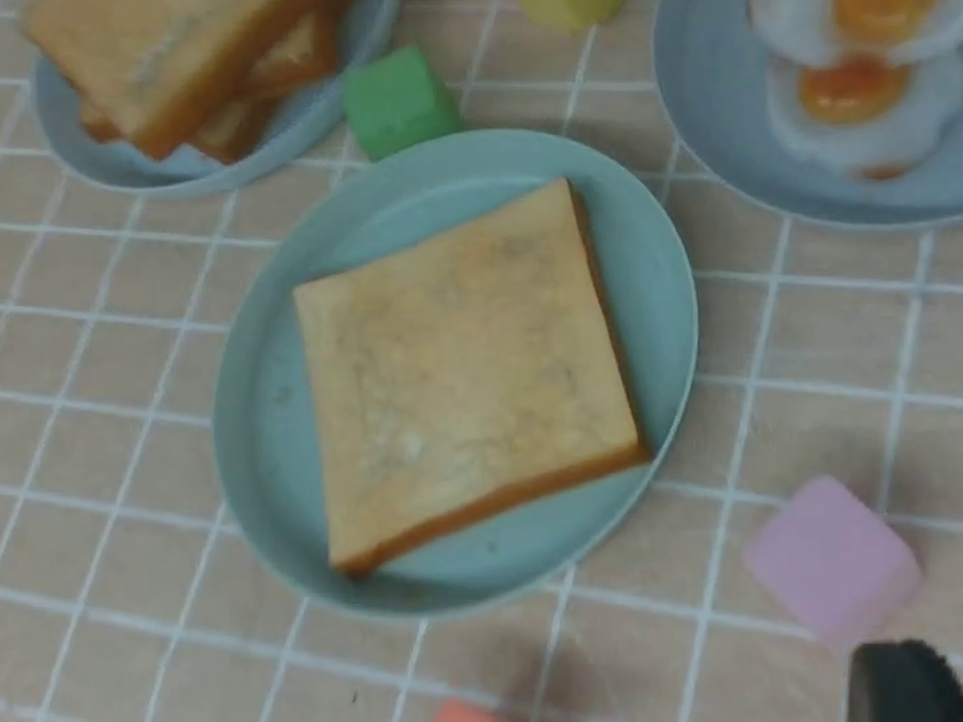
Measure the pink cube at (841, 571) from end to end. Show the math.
Real size ~ 4.3 cm
Edges: (781, 512), (886, 616)
Size in the image = sqrt((886 - 781)**2 + (616 - 512)**2) = 148 px
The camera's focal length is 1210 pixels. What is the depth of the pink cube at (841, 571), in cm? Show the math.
Depth = focal length * real size / size in the image = 1210 * 4.3 / 148 = 35.2 cm
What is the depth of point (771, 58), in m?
0.446
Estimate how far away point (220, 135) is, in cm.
50.2
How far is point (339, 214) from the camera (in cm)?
47.3
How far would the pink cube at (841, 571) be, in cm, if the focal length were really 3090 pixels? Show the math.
Depth = focal length * real size / size in the image = 3090 * 4.3 / 148 = 89.8 cm
